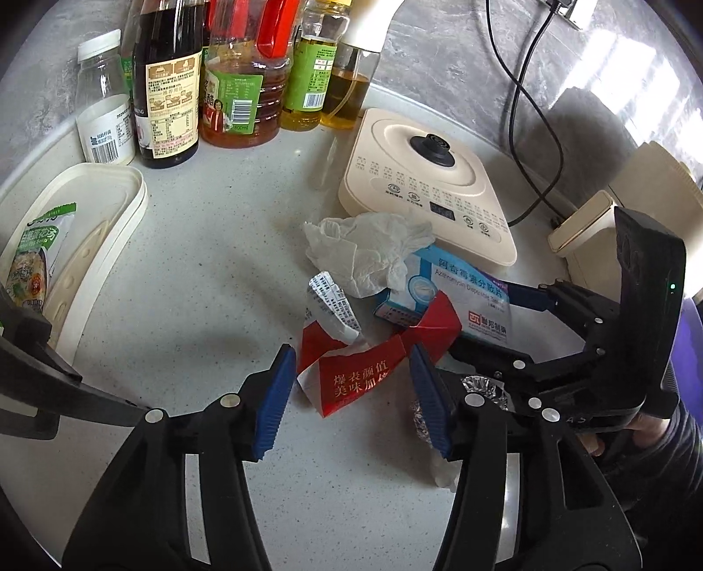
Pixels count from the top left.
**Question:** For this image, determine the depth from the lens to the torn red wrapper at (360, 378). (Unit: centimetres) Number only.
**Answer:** 12.5

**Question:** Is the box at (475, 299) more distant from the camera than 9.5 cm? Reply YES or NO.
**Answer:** YES.

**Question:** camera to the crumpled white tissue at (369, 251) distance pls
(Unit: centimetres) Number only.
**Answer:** 15.2

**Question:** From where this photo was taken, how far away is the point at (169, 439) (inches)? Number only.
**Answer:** 2.2

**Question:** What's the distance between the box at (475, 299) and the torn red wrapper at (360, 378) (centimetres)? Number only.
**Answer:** 9.7

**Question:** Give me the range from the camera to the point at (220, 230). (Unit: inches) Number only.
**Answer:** 6.6

